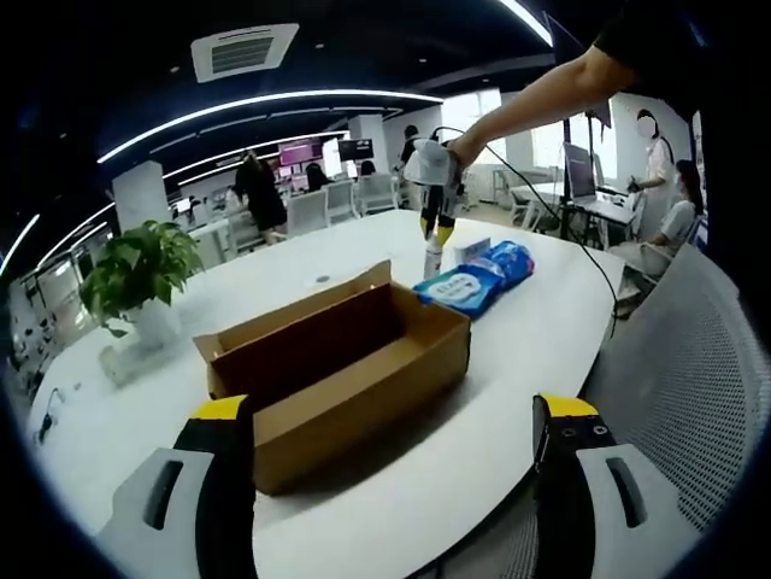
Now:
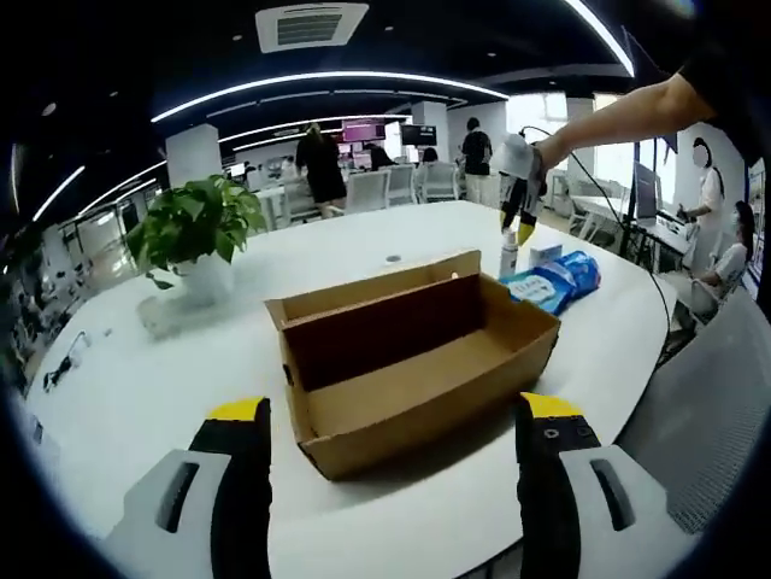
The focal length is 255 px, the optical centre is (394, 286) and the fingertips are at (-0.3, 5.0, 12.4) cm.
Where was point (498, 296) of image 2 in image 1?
[409, 301]
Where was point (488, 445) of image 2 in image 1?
[414, 448]
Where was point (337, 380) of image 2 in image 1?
[272, 402]
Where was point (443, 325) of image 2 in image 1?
[361, 336]
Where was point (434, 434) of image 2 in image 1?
[354, 442]
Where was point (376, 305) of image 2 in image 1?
[290, 328]
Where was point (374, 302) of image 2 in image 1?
[289, 325]
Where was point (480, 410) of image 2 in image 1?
[400, 414]
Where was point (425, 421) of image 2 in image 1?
[346, 430]
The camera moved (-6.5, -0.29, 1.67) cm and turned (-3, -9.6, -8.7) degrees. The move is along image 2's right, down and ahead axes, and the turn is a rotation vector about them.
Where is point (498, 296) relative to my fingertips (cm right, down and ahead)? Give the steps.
Match in image 1: (409, 301)
Lens distortion: too large to triangulate
Depth by eye ~ 33.4 cm
Right of the camera ~ 14.3 cm
Down from the camera ~ 1.4 cm
From the fingertips = (right, down, depth) - fingertips = (14.3, 1.4, 33.4) - (-0.3, 5.0, 12.4) = (14.6, -3.6, 21.0) cm
Would the fingertips close on that exact spot? no
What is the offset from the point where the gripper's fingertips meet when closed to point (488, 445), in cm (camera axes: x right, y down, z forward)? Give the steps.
Match in image 1: (414, 448)
Lens distortion: too large to triangulate
Depth by eye ~ 21.6 cm
Right of the camera ~ 9.8 cm
Down from the camera ~ 16.7 cm
From the fingertips = (right, down, depth) - fingertips = (9.8, 16.7, 21.6) - (-0.3, 5.0, 12.4) = (10.1, 11.7, 9.2) cm
Would the fingertips close on that exact spot? no
